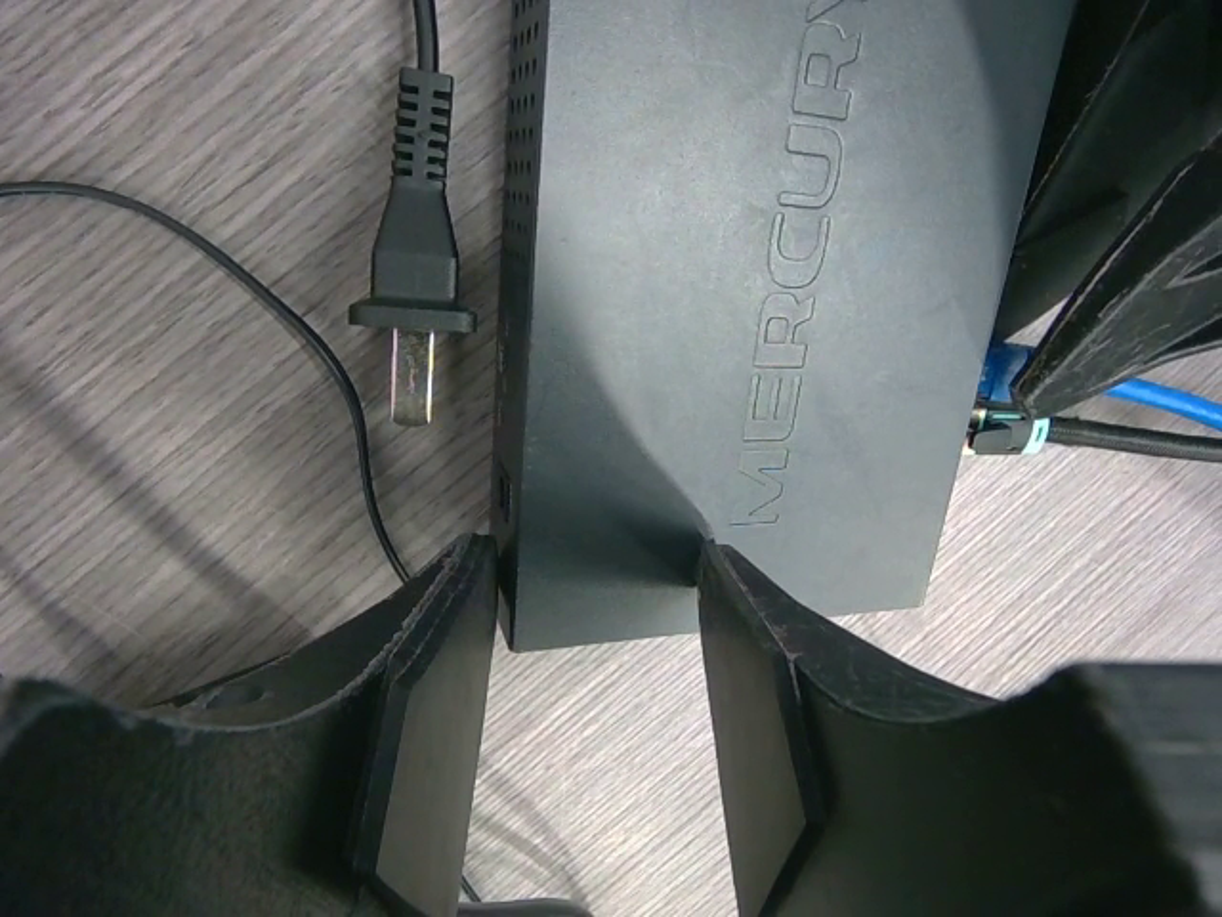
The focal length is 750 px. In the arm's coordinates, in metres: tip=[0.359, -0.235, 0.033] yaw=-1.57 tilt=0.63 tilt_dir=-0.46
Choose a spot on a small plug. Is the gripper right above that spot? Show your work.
Small plug: pixel (413, 291)
Where the gripper would land: (596, 554)
Offset right in the image: about -0.032 m
Offset up in the image: about 0.052 m
Image right, in the arm's axes = (cos(yaw), sin(yaw)) = (cos(-1.57), sin(-1.57)) = (0.001, -1.000)
Image up, in the arm's axes = (-sin(yaw), cos(yaw)) = (1.000, 0.001)
Move = offset right * image right + offset up * image up = -0.032 * (0.001, -1.000) + 0.052 * (1.000, 0.001) = (0.052, 0.032) m
New position = tip + move = (0.359, -0.235) + (0.052, 0.032) = (0.411, -0.203) m
Distance to move = sqrt(0.052^2 + 0.032^2) = 0.061 m
Lined up (within 0.02 m)? 0.061 >= 0.02, so no
